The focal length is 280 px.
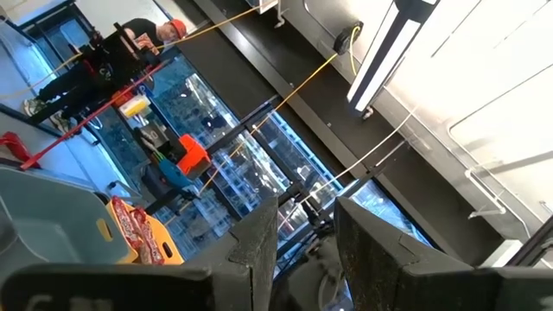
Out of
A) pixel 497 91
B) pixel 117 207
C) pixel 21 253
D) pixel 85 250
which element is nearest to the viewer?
pixel 21 253

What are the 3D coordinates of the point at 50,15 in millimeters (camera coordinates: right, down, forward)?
(-2957, -1853, 3581)

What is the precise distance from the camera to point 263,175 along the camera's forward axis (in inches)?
141.14

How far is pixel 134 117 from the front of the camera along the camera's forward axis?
2.368m

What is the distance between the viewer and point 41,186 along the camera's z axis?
1.353ft

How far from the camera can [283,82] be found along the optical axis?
373.2 cm

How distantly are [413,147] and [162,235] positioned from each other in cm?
357.5

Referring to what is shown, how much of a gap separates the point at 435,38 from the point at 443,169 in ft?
5.688

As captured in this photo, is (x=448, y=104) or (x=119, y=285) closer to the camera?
(x=119, y=285)

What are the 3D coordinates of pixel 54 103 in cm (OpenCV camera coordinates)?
(-208.8, -51.1, 256.4)

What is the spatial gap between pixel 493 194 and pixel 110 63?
399.9cm

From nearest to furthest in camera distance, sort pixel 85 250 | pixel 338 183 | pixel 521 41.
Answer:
pixel 85 250
pixel 521 41
pixel 338 183

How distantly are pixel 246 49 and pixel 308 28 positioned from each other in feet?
2.875

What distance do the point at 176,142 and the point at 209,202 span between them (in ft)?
4.257

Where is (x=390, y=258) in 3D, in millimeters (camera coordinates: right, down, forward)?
(25, 22, 62)

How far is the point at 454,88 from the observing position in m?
2.619

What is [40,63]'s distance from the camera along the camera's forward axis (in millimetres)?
3468

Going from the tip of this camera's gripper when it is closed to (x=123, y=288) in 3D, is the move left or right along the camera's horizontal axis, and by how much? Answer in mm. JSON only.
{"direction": "left", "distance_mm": 30}

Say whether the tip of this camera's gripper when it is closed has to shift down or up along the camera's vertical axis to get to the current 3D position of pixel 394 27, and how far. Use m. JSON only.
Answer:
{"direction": "up", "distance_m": 0.822}

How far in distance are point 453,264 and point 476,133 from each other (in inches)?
131.68

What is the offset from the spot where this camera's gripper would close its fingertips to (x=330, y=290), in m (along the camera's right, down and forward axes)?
(0.059, 0.159, 0.264)

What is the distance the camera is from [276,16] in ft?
12.913

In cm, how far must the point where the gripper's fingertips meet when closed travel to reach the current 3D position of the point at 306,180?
347.6

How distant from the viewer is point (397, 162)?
357.1 centimetres

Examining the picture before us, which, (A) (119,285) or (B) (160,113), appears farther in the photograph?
(B) (160,113)

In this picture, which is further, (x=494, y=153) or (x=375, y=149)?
(x=375, y=149)

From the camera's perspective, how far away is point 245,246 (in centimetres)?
6.6
